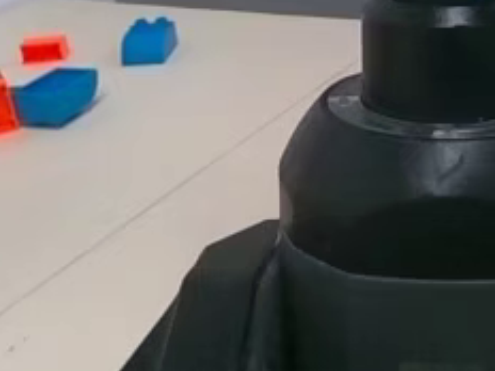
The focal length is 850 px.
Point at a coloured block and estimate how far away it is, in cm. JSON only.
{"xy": [58, 94], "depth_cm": 49.0}
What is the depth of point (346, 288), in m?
0.076
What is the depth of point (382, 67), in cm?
8.0
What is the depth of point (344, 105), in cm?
8.4
